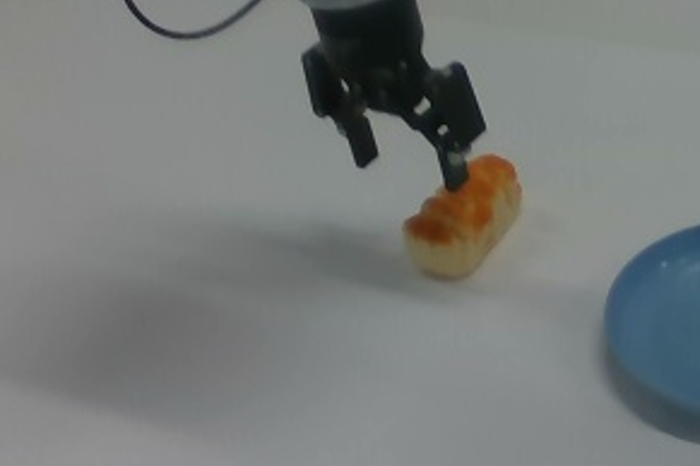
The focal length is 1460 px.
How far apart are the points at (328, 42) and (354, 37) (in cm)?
2.5
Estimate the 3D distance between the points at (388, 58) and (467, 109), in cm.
6.8
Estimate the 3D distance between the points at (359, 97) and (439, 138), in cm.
7.0
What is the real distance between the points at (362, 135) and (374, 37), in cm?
13.6
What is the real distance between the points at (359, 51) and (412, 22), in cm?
4.4
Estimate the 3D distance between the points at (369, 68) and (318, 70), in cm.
8.6
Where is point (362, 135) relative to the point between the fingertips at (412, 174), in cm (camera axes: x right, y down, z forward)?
-4.0, -2.9, 1.3
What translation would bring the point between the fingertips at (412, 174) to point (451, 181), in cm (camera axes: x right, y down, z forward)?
3.0, 0.3, -4.2
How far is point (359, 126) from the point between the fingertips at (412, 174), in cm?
5.6
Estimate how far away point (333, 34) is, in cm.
101.8
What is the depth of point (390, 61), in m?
1.025
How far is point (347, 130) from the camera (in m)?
1.119
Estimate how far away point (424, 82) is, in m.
1.039
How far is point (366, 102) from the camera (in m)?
1.081
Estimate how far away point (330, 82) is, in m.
1.113
